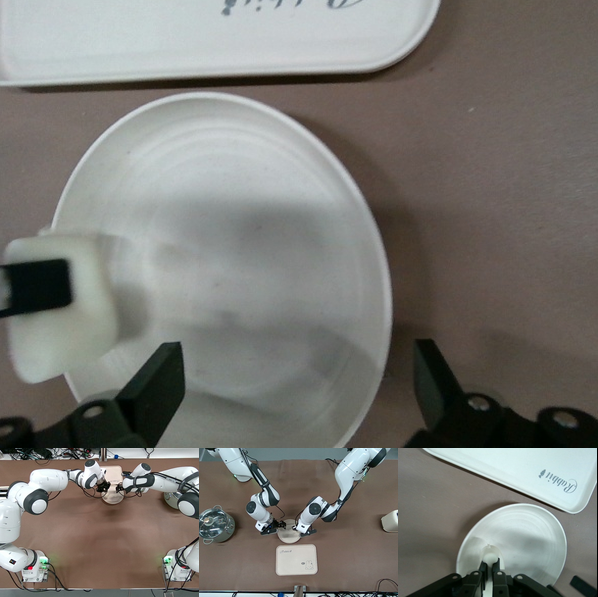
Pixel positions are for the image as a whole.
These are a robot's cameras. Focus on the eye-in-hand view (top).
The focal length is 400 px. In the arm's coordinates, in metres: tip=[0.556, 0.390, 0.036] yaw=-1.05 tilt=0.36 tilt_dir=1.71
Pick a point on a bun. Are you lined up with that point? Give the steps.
Bun: at (57, 316)
Going straight down, the gripper lands at: (321, 329)
Error right in the picture: about -0.128 m
Error up in the picture: about 0.006 m
Picture right, in the arm's axes = (cos(yaw), sin(yaw)) = (cos(-1.05), sin(-1.05)) = (0.498, -0.867)
Picture up, in the arm's axes = (-sin(yaw), cos(yaw)) = (0.867, 0.498)
Move = error right * picture right + error up * picture up = -0.128 * (0.498, -0.867) + 0.006 * (0.867, 0.498) = (-0.059, 0.114) m
New position = tip + move = (0.556, 0.390) + (-0.059, 0.114) = (0.497, 0.504) m
Distance to move = sqrt((-0.059)^2 + 0.114^2) = 0.128 m
Lined up (within 0.02 m)? 0.128 >= 0.02, so no
